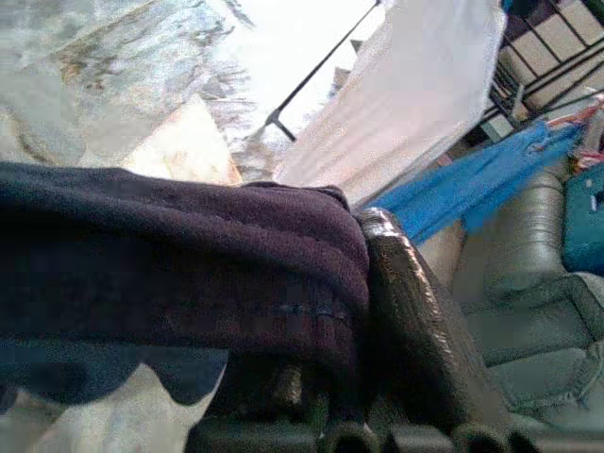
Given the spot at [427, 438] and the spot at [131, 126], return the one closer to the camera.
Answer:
The spot at [427, 438].
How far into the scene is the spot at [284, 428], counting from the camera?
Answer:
2.5 inches.
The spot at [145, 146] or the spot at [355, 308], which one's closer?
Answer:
The spot at [355, 308].
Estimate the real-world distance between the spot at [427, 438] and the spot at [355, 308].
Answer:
1.0 inches.
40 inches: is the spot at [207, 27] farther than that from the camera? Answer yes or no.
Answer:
Yes.
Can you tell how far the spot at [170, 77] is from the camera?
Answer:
46.4 inches.
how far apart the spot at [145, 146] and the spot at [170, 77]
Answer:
11.5 inches.
